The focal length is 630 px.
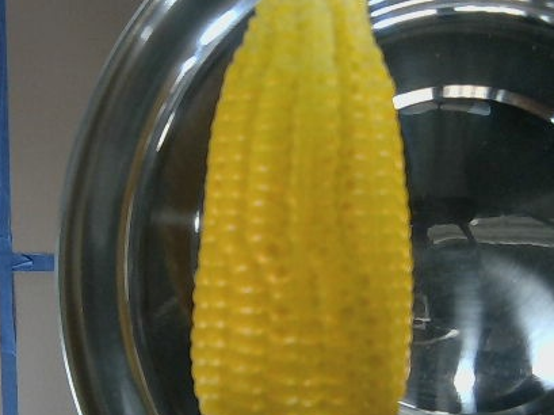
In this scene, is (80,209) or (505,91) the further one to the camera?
(505,91)

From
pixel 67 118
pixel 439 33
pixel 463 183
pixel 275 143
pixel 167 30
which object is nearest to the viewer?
pixel 275 143

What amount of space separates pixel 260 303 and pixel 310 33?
5.6 cm

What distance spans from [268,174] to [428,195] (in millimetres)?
153

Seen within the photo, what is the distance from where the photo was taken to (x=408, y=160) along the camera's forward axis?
0.267 m

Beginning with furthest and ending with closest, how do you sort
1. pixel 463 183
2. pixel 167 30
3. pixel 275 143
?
pixel 463 183
pixel 167 30
pixel 275 143

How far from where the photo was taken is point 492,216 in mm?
265

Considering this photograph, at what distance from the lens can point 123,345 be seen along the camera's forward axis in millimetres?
192

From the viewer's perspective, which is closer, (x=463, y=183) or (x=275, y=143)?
(x=275, y=143)

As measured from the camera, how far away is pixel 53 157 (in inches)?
13.00

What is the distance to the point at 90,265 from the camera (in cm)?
18.8

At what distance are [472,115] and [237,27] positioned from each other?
4.59 inches

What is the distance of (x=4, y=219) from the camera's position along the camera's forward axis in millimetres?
336

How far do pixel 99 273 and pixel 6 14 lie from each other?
0.701 ft

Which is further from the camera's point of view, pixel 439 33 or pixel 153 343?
pixel 439 33

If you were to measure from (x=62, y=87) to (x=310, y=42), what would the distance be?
23.5 centimetres

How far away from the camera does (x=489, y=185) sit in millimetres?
264

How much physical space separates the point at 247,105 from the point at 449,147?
0.493ft

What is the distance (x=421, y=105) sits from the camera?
259 millimetres

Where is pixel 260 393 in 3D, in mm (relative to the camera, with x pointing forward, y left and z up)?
(124, 3, -37)

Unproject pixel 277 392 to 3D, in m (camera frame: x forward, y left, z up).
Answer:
(0.124, 0.000, -0.037)

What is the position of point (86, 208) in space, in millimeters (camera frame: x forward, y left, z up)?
(186, 57, 0)

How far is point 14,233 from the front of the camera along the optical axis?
1.100 feet
